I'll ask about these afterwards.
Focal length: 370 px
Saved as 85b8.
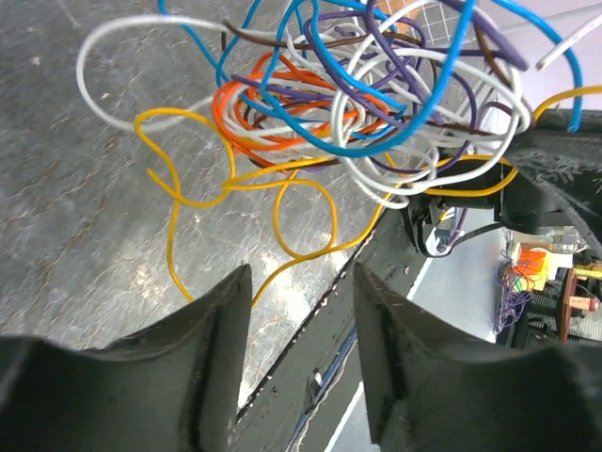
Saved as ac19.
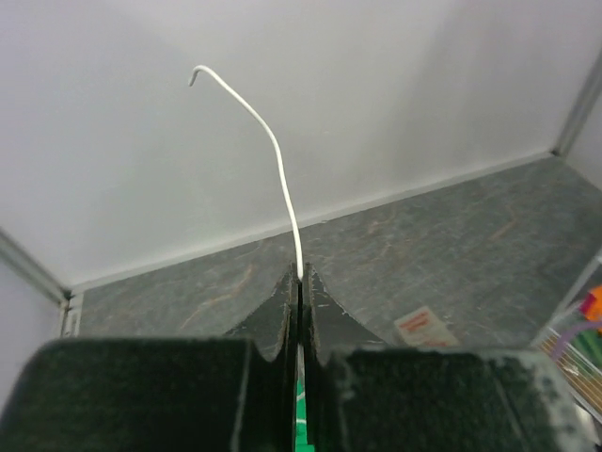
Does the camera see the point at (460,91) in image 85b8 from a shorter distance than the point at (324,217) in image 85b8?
no
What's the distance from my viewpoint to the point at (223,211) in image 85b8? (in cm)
Its depth is about 21.4 centimetres.
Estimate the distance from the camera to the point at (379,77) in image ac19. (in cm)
Looks like 63.5 centimetres.
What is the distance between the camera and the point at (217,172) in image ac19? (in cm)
I'd estimate 67.8 centimetres.
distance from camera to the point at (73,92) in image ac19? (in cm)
The depth is 51.7 centimetres.
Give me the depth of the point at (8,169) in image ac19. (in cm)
Estimated at 56.8 centimetres.
